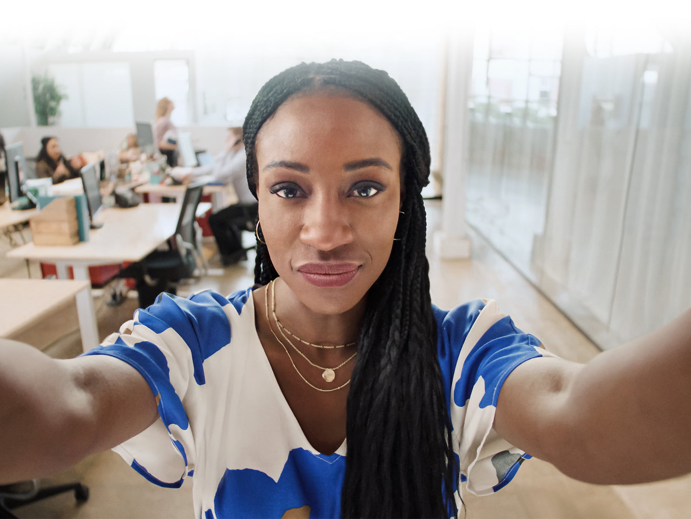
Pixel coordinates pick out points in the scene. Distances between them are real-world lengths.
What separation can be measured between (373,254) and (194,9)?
31.3ft

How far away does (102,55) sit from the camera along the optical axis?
33.5 feet

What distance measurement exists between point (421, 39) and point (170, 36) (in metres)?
4.71

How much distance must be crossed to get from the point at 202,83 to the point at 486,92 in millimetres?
6142

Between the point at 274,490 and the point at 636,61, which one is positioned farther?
the point at 636,61

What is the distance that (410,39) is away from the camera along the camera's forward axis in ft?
30.4

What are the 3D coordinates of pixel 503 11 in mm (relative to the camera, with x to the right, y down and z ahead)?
(1465, -2307, 4877)

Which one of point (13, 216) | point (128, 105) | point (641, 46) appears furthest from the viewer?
point (128, 105)

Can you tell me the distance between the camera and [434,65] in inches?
388

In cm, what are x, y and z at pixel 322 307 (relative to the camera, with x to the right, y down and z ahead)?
(-4, 8, 85)

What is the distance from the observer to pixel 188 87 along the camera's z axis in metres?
10.1

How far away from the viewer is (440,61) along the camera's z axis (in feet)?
30.9

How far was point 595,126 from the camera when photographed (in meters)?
3.44

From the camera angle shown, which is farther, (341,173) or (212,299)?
(212,299)

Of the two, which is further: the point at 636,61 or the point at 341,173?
the point at 636,61

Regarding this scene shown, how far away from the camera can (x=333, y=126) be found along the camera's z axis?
79 cm

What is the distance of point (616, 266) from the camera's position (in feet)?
10.6

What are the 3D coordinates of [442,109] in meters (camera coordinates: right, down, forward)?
(1.68, -2.59, 9.06)

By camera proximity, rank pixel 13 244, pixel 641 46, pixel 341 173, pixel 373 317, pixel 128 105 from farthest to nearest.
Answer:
pixel 128 105, pixel 13 244, pixel 641 46, pixel 373 317, pixel 341 173

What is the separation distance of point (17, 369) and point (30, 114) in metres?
12.3

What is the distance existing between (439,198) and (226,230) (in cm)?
455

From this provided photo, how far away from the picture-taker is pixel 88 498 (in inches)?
87.1

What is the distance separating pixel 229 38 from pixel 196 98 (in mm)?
1305
